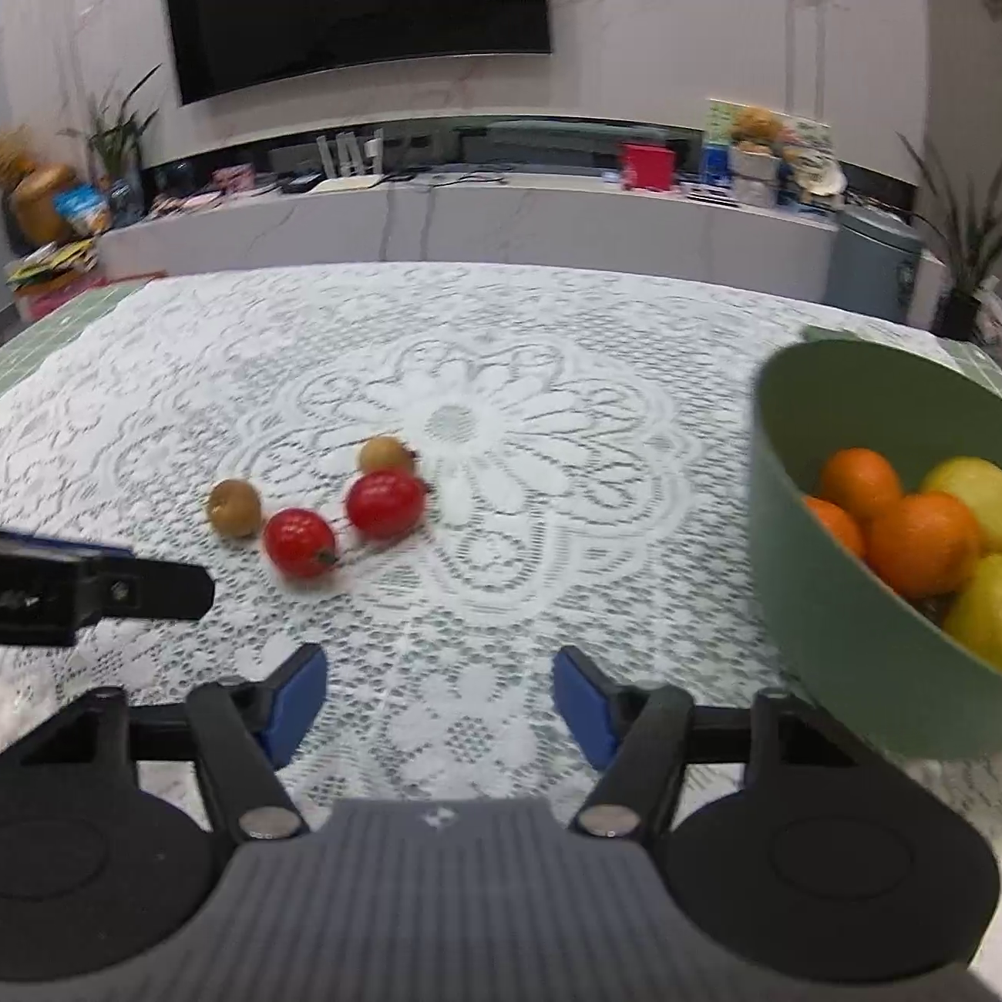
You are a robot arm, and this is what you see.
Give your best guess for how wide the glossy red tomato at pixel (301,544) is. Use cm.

My estimate is 3.0 cm.

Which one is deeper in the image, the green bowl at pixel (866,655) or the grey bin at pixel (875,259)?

The grey bin, I'd say.

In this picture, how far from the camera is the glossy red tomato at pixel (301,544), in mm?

I'd estimate 225 mm.

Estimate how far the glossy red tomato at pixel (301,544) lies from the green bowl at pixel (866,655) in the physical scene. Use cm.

The distance is about 20.1 cm.

